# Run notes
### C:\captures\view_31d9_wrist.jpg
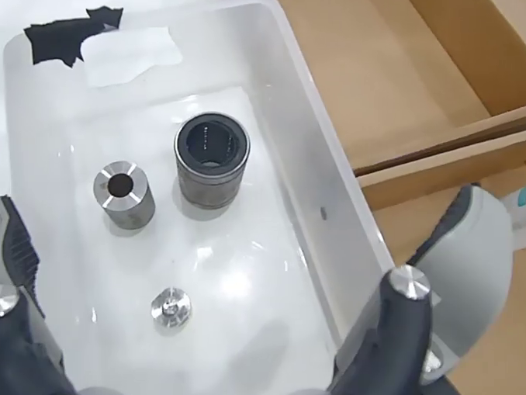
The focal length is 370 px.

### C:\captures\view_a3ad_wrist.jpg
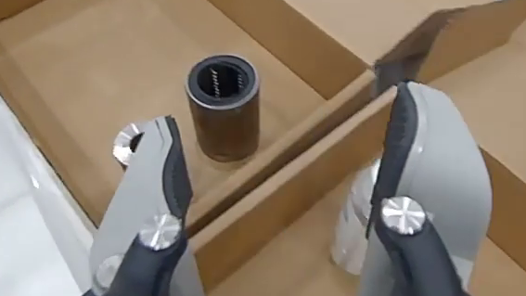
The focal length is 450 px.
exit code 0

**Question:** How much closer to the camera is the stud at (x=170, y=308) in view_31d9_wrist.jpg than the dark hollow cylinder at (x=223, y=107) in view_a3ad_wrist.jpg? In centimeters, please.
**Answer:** 5.3 cm

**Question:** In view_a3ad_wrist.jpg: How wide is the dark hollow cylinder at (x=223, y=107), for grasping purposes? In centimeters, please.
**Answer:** 4.8 cm

